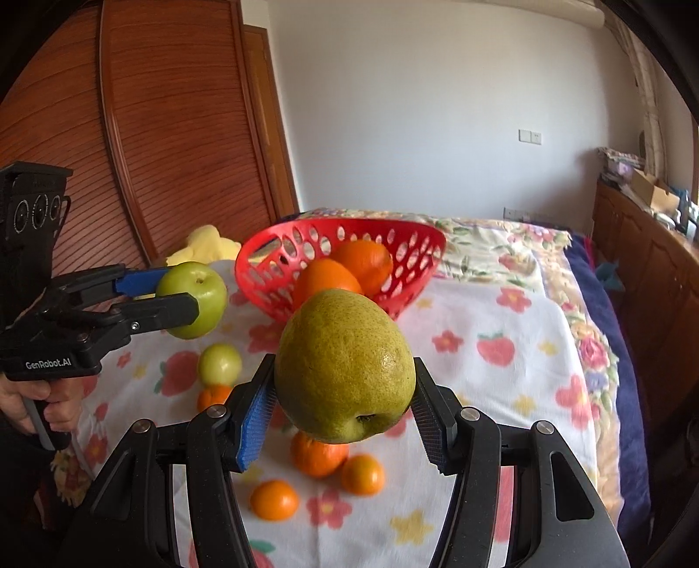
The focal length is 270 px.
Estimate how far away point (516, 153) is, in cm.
140.7
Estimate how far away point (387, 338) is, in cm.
8.7
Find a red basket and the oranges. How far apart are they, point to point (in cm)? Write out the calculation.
Red basket: pixel (420, 249), depth ≈ 33.3 cm
Oranges: pixel (345, 271), depth ≈ 28.3 cm
Difference across the image ≈ 10.1 cm
Depth difference = 33.3 - 28.3 = 5.0 cm
Distance = √(difference across the image² + depth difference²) = √(10.1² + 5.0²) = 11.3 cm
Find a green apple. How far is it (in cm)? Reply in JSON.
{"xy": [209, 297], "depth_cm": 14.8}
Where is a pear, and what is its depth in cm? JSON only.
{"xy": [345, 365], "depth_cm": 7.9}
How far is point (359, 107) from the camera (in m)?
1.71
